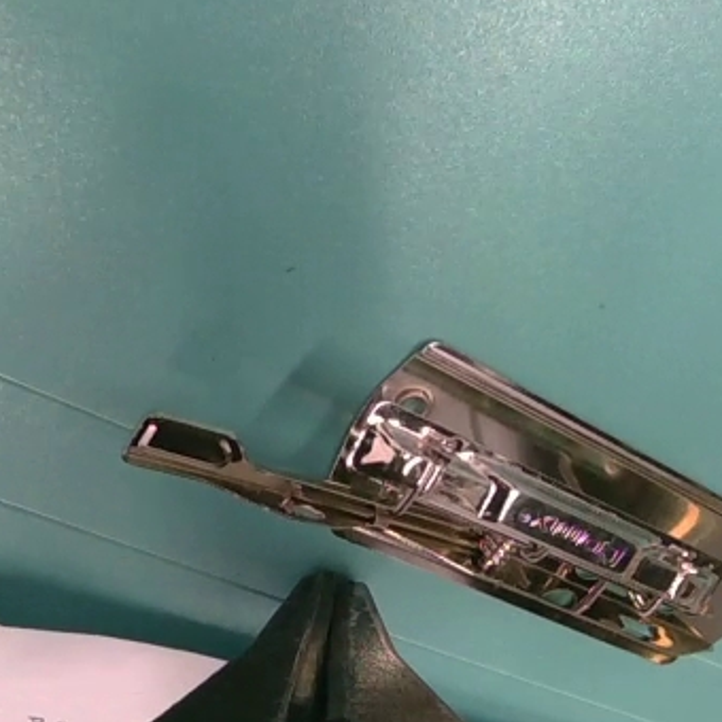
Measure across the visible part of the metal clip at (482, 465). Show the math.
Physical size ≈ 3.6 cm
Endpoints: (443, 571), (513, 385)
Size in the image = √((513 − 443)² + (571 − 385)²) = 199 px
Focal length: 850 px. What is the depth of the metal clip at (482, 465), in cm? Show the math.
Depth = focal length × physical size ÷ size in the image = 850 × 3.6 ÷ 199 = 15.4 cm
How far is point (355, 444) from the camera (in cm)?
13.9
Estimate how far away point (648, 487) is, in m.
0.154
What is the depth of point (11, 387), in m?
0.130
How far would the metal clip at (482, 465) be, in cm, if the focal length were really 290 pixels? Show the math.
Depth = focal length × physical size ÷ size in the image = 290 × 3.6 ÷ 199 = 5.2 cm
